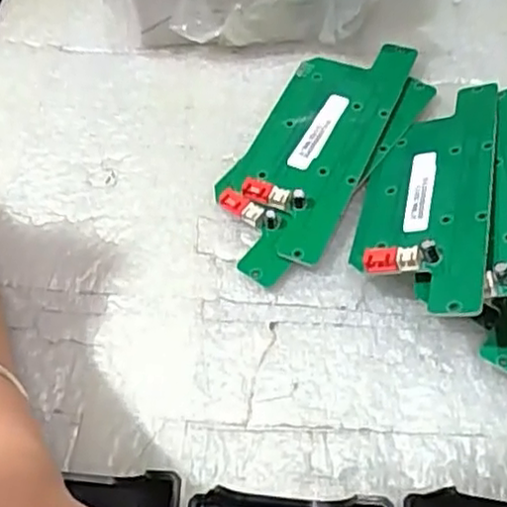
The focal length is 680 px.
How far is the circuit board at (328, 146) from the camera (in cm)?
33.2
